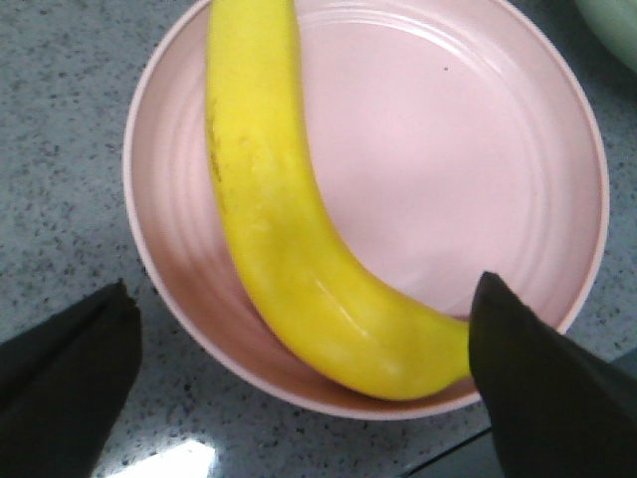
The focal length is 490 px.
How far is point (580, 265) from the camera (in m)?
0.20
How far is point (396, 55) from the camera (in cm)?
23.4
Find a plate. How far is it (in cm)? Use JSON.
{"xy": [448, 169], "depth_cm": 22.4}
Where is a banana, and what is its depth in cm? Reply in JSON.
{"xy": [268, 199], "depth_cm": 17.0}
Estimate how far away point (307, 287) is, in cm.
16.5
